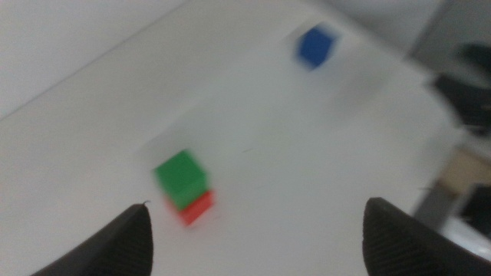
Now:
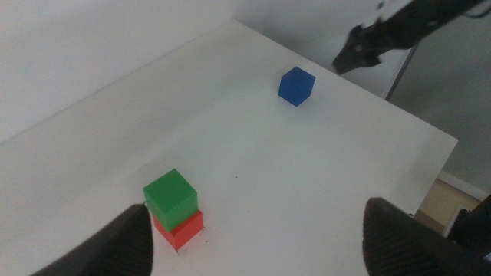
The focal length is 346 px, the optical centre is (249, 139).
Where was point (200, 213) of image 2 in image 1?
[209, 193]
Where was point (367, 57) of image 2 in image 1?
moved
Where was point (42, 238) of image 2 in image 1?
[53, 214]
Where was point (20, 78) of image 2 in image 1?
[18, 48]
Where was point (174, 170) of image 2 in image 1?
[183, 151]
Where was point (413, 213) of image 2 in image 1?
[429, 188]
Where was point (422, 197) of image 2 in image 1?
[439, 171]
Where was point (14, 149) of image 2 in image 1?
[19, 121]
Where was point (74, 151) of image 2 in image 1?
[79, 123]
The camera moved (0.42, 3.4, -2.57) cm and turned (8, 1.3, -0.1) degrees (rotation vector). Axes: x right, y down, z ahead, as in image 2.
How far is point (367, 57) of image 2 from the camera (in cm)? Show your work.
Same point in image 1: it moved, so can't triangulate
Depth: about 44.1 cm
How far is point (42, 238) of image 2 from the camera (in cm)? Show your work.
Same point in image 1: (53, 214)
Lens distortion: small
With the camera's turn undone = (53, 214) rotated by (-8, -1.3, 0.1) degrees = (34, 268)
Disparity in y = 268 - 238 = 30 px
Pixels from centre = 268 - 139 = 129 px
Depth = (focal length * move down - pixels from centre * move ahead) / disparity = (346 * 3.4 - 129 * (-2.57)) / 30 = (1176.4 - (-331.53)) / 30 = 1507.93 / 30 = 50.3 cm
